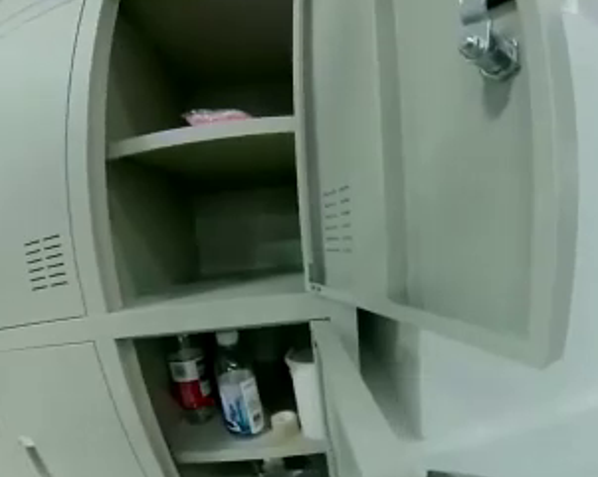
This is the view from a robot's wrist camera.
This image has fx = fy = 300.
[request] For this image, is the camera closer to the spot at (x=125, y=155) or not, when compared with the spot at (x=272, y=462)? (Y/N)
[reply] Y
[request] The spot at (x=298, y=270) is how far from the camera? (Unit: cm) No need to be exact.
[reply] 64 centimetres or so.
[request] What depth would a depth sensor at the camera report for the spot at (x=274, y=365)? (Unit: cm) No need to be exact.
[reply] It's about 66 centimetres away.
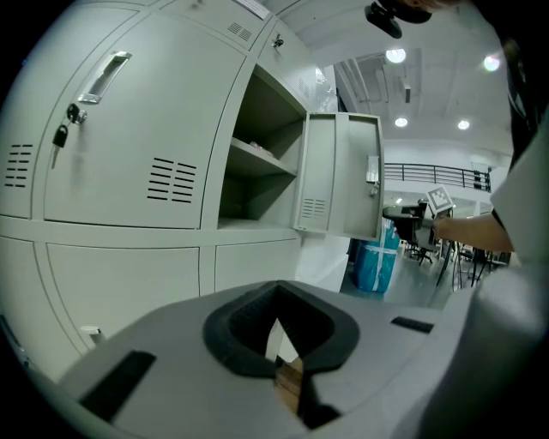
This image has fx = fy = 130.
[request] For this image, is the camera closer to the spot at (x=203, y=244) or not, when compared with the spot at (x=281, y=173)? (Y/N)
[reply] Y
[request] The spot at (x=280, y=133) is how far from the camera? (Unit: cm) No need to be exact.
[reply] 53 centimetres or so.
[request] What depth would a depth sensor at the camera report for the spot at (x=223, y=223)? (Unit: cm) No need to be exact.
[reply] It's about 33 centimetres away.
